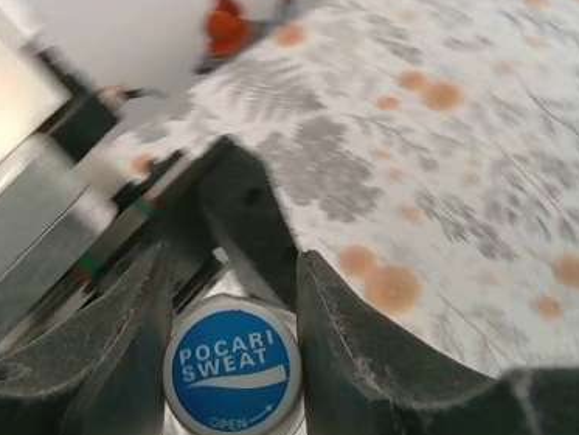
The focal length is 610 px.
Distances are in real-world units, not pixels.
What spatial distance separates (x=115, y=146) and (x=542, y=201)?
46.6 centimetres

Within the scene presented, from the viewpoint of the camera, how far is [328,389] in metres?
0.099

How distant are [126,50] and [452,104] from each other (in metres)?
0.392

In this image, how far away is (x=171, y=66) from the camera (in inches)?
30.96

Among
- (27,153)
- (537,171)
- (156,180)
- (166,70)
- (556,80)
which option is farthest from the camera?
(166,70)

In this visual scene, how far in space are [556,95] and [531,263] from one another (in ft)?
0.606

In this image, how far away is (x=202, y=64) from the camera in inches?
31.97

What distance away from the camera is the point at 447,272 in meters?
0.525

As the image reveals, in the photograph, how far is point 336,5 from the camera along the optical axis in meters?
0.755

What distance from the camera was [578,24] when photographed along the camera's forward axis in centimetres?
63.7

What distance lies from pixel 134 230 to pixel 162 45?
639 millimetres

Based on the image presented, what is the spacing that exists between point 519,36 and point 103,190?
1.937 ft

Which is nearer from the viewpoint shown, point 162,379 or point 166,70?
point 162,379

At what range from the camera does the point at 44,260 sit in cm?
12.0

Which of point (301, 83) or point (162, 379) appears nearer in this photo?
point (162, 379)

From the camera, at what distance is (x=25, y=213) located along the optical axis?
11.6cm

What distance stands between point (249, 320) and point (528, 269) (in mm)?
436

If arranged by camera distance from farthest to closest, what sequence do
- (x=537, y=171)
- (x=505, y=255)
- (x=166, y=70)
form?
(x=166, y=70) → (x=537, y=171) → (x=505, y=255)

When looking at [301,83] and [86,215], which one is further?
[301,83]

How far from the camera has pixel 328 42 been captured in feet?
2.367

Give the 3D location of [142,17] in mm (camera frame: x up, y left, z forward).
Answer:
(242, 179, 716)

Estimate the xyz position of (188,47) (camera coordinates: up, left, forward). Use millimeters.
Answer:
(223, 133, 782)

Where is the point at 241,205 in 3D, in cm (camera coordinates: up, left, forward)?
(0.4, 1.5, 18.1)
